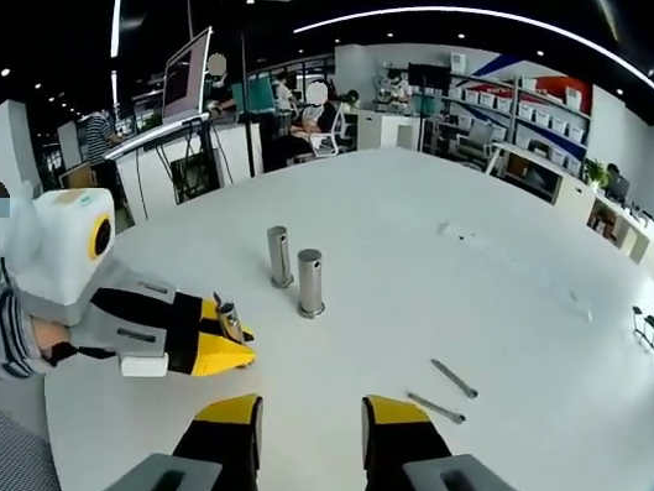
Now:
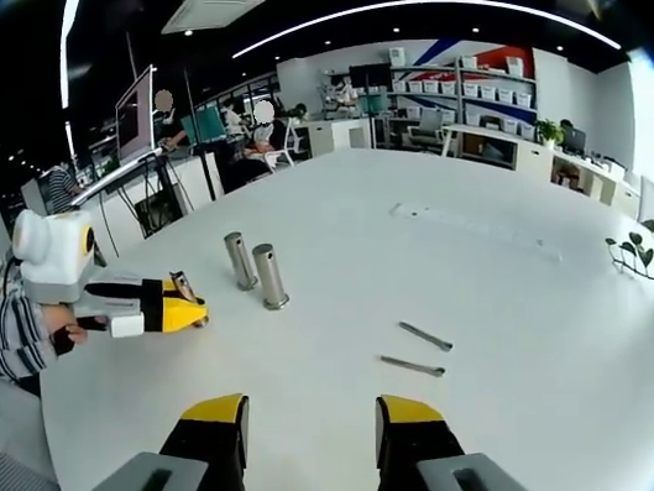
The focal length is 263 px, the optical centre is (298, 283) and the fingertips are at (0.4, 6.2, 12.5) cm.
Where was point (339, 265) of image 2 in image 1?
[380, 279]
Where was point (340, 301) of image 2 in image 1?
[377, 321]
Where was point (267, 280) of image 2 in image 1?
[308, 287]
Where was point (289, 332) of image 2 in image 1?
[321, 344]
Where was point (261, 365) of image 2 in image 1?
[288, 375]
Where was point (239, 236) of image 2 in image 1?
[284, 233]
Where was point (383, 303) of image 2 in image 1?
[419, 333]
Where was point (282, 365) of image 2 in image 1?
[309, 381]
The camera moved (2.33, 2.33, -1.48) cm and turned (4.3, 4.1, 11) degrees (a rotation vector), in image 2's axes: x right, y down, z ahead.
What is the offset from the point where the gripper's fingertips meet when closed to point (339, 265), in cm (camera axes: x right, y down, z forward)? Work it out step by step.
Match in image 1: (380, 279)
Lens distortion: too large to triangulate
Depth by eye ≈ 30.6 cm
Right of the camera = (x - centre x) × depth / focal length = (339 - 298) × 30.6 / 263 = 4.8 cm
Down from the camera = (y - centre y) × depth / focal length = (265 - 283) × 30.6 / 263 = -2.1 cm
Offset = (right, down, depth) - fingertips = (4.8, -2.1, 30.6) - (0.4, 6.2, 12.5) = (4.4, -8.3, 18.1) cm
Between the fingers? no
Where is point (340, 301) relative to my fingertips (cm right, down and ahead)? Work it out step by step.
Match in image 1: (377, 321)
Lens distortion: too large to triangulate
Depth by eye ≈ 25.6 cm
Right of the camera = (x - centre x) × depth / focal length = (340 - 298) × 25.6 / 263 = 4.1 cm
Down from the camera = (y - centre y) × depth / focal length = (301 - 283) × 25.6 / 263 = 1.8 cm
Offset = (right, down, depth) - fingertips = (4.1, 1.8, 25.6) - (0.4, 6.2, 12.5) = (3.7, -4.4, 13.1) cm
Between the fingers? no
